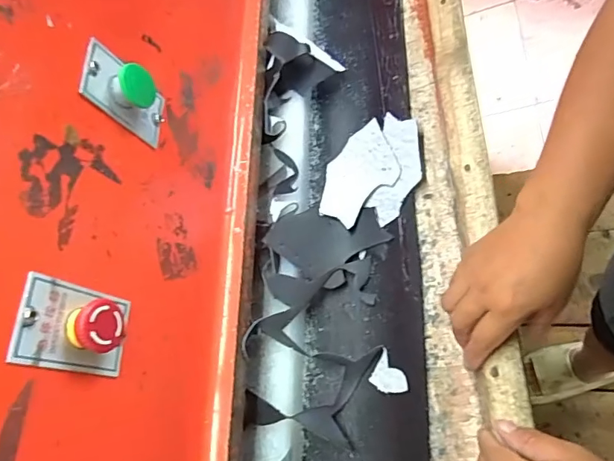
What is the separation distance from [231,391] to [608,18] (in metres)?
0.466

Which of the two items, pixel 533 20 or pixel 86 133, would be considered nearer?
pixel 86 133

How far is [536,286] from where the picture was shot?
360 mm

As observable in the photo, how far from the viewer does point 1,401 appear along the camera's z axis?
28.8cm

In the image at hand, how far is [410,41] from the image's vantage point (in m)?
0.620

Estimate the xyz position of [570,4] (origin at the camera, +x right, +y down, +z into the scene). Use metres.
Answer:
(0.913, -0.781, 1.619)

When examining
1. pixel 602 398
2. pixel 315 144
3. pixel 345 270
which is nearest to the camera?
pixel 345 270

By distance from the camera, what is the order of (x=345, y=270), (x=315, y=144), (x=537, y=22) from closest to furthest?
(x=345, y=270) < (x=315, y=144) < (x=537, y=22)

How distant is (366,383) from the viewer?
488 millimetres

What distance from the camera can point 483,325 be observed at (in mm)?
387

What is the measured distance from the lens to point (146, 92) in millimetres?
419

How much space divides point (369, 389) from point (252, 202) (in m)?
0.248

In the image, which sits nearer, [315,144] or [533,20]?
[315,144]

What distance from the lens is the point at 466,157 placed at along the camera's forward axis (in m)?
0.483

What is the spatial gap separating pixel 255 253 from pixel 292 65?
28.5 cm

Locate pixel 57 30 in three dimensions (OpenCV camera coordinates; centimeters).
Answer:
(-19.8, -15.8, 37.0)

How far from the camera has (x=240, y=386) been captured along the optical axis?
46.9 cm

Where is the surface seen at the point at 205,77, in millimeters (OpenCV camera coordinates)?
(-119, -179, 546)

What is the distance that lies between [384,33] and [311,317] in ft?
1.299

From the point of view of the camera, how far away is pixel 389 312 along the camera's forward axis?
0.501m

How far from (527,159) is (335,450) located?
1314 millimetres

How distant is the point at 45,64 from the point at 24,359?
0.216 metres

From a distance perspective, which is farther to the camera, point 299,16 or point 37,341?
point 299,16
